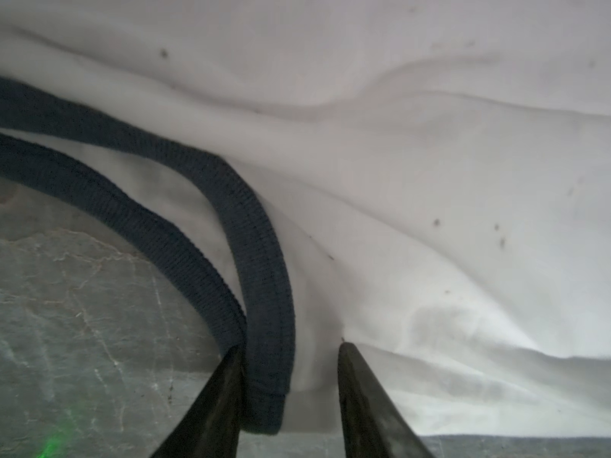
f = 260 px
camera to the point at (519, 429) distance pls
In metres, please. Roughly 0.117 m.
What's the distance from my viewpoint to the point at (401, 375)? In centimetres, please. Maybe 10.7 cm.
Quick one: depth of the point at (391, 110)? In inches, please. It's about 3.2 in away.
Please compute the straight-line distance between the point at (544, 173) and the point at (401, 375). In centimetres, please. About 8.5 cm, straight-line.
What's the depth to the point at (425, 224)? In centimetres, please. I'd say 9.2 cm.
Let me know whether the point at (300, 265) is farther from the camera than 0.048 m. yes
